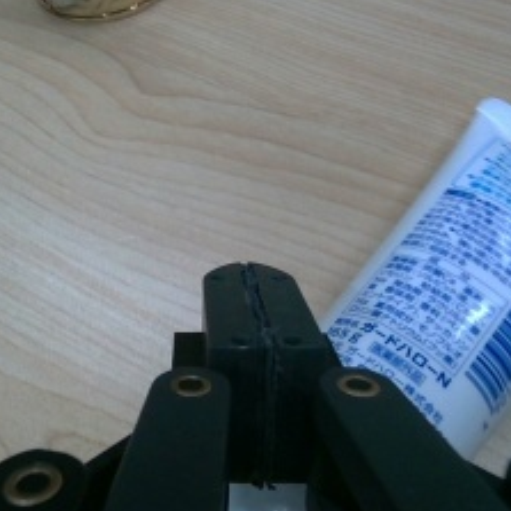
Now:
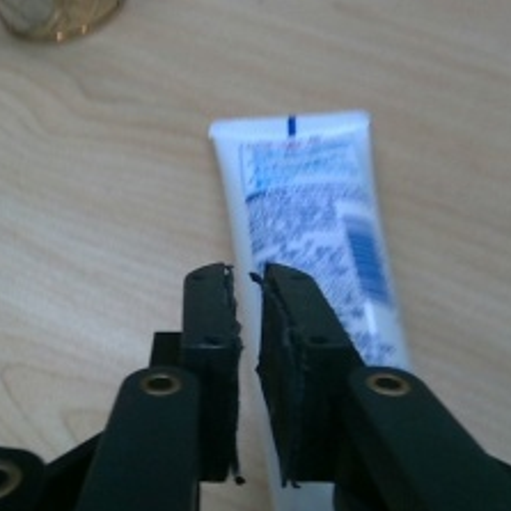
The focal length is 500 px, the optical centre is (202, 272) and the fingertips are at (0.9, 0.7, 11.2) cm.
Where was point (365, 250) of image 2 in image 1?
out of view
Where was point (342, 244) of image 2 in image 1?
[503, 305]
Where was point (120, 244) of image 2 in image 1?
[189, 278]
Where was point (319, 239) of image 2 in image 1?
[479, 281]
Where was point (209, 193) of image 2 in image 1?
[298, 216]
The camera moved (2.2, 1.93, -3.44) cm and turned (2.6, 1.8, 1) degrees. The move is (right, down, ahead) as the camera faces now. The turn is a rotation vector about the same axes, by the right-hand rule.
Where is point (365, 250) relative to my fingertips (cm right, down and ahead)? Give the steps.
Same point in image 1: out of view, so can't triangulate
Depth: about 14.3 cm
Right of the camera = (x - centre x) * depth / focal length = (365 - 202) * 14.3 / 500 = 4.7 cm
Down from the camera = (y - centre y) * depth / focal length = (250 - 272) * 14.3 / 500 = -0.6 cm
From the fingertips = (right, down, depth) - fingertips = (4.7, -0.6, 14.3) - (0.9, 0.7, 11.2) = (3.8, -1.3, 3.1) cm
If I closed now, would that point be between the fingertips? no
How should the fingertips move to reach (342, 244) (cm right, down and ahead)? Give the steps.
Same point in image 1: (503, 305)
Lens distortion: small
Without the rotation = (503, 305) rotated by (-2.6, -1.8, -1) degrees = (484, 322)
Parallax in x = 484 - 342 = 142 px
Pixels from centre = 484 - 202 = 282 px
Depth = (focal length * move right - pixels from centre * move ahead) / parallax = (500 * 2.2 - 282 * (-3.44)) / 142 = (1100 - (-970.08)) / 142 = 2070.08 / 142 = 14.6 cm
Right of the camera = (x - centre x) * depth / focal length = (342 - 202) * 14.6 / 500 = 4.1 cm
Down from the camera = (y - centre y) * depth / focal length = (244 - 272) * 14.6 / 500 = -0.8 cm
From the fingertips = (right, down, depth) - fingertips = (4.1, -0.8, 14.6) - (0.9, 0.7, 11.2) = (3.2, -1.5, 3.4) cm
If I closed now, would that point be between the fingertips? no
